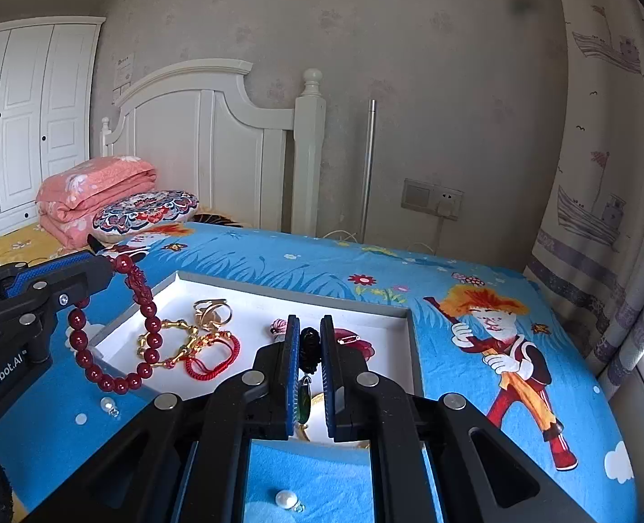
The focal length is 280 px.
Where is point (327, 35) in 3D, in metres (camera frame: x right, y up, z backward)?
(0.027, 0.712, -0.667)

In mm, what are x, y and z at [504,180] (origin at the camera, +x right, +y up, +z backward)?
(512, 222, -636)

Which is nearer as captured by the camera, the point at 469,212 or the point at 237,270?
the point at 237,270

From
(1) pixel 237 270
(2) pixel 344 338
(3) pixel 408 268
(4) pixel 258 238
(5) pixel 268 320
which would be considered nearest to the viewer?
(2) pixel 344 338

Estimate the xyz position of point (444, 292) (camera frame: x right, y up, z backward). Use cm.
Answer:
(18.5, -4.7, -39.0)

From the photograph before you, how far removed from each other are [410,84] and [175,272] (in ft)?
2.456

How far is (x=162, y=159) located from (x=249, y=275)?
1.032 meters

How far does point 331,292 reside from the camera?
372mm

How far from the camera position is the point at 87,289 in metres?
0.098

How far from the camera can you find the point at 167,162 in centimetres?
105.7

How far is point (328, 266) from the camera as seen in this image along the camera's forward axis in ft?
1.442

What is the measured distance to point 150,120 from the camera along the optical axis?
1021mm

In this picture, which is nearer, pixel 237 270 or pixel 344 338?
pixel 344 338

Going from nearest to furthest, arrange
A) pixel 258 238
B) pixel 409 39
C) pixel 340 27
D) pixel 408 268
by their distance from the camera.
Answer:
pixel 408 268
pixel 258 238
pixel 409 39
pixel 340 27

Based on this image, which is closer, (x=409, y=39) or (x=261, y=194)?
(x=409, y=39)

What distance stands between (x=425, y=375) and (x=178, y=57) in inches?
57.05

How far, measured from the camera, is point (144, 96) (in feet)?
3.215

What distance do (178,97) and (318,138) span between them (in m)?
0.687

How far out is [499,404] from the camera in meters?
0.203

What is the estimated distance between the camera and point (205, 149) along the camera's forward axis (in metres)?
0.945

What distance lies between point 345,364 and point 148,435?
62 mm

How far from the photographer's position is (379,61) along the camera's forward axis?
0.649 meters

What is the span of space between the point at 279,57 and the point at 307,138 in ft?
1.124
